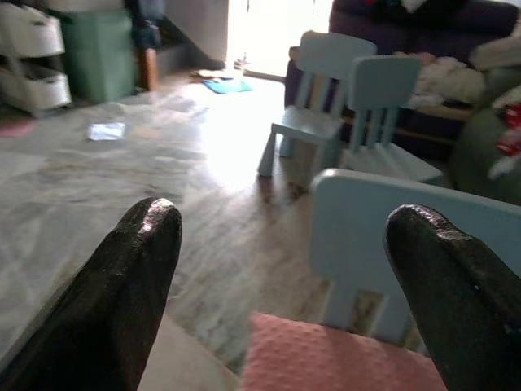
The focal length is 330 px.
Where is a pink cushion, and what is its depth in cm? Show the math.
Pixel: (295, 356)
Edge pixels: (248, 352), (412, 352)
Apparent size = 412 - 248 = 164 px
Physical size ≈ 23.8 cm
Distance = focal length * physical size / apparent size = 330 * 23.8 / 164 = 47.9 cm
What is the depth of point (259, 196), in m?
1.25
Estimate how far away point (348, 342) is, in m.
0.48
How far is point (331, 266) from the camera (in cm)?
45.5
